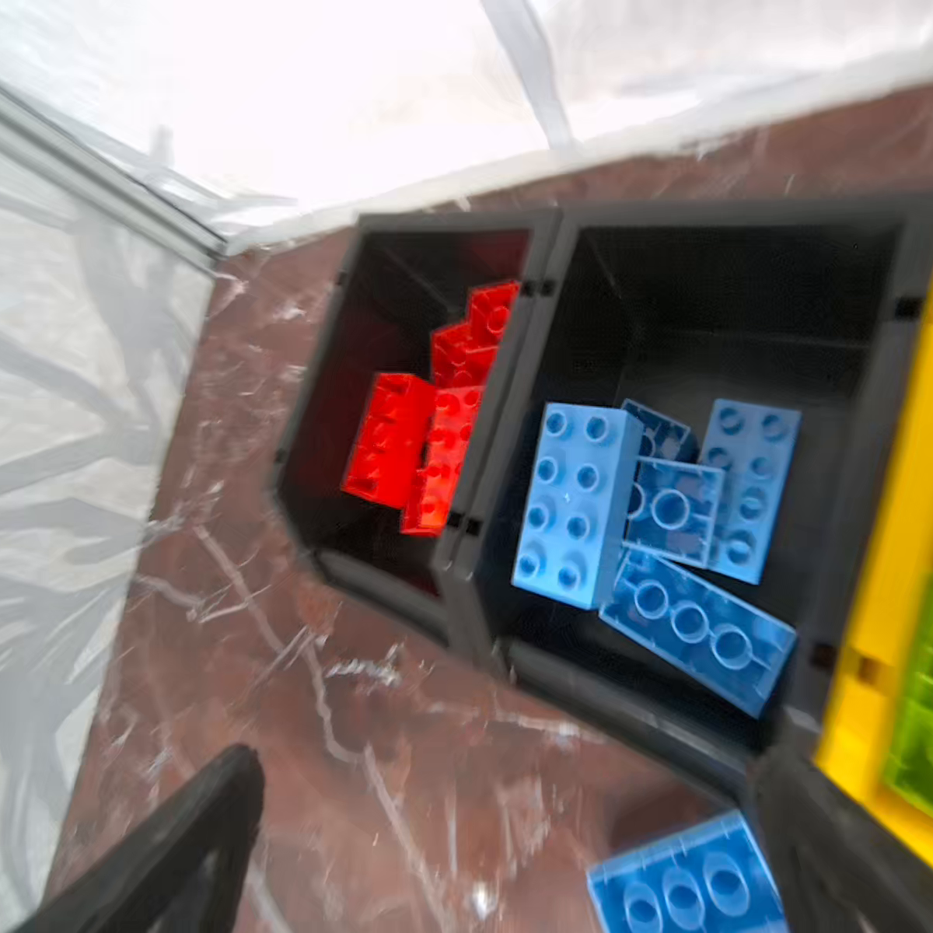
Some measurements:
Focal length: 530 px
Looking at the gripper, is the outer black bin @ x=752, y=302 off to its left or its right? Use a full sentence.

To center on the outer black bin @ x=752, y=302, the arm must translate right.

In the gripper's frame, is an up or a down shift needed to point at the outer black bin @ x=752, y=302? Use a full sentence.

For pointing at the outer black bin @ x=752, y=302, the required vertical shift in the gripper's own frame is up.

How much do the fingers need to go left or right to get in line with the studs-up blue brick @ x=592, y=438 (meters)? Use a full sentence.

In the left-right direction, the studs-up blue brick @ x=592, y=438 is displaced from the claw by 0.03 m to the right.

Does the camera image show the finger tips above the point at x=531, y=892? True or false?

True.

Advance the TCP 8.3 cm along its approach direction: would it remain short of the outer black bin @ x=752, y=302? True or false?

true

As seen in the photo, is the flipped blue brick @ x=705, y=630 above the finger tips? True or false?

True.

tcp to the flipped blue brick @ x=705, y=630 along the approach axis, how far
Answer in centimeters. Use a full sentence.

The flipped blue brick @ x=705, y=630 lies ahead of the gripper tips, along the gripper axis, by 9 cm.

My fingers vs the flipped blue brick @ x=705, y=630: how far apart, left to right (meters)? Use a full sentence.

The lateral move that lines the hand up with the flipped blue brick @ x=705, y=630 is 0.07 m to the right.

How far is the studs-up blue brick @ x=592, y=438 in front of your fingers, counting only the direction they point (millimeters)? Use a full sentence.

Only counting the approach direction, the studs-up blue brick @ x=592, y=438 is forward of the fingertip plane by 111 mm.

